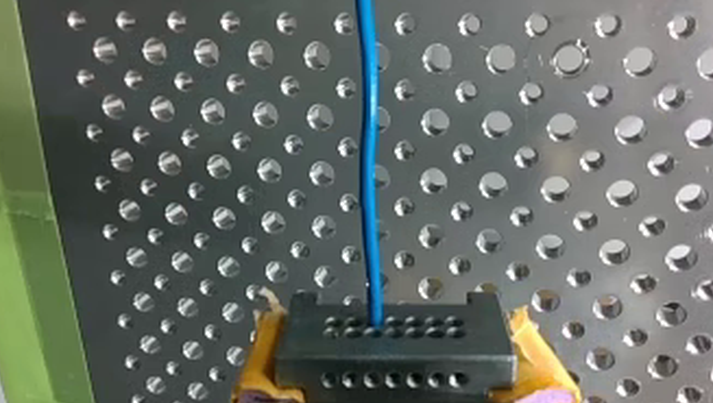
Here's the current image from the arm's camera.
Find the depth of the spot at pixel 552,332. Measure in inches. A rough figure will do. Approximately 9 in.
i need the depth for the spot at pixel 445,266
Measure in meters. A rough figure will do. 0.23 m from the camera.
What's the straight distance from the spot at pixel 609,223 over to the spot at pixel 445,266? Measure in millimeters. approx 56 mm
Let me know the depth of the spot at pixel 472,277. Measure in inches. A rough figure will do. The depth is 9 in.
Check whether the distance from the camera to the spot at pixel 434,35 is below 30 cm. yes
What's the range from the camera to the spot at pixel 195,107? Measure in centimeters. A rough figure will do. Its depth is about 24 cm.
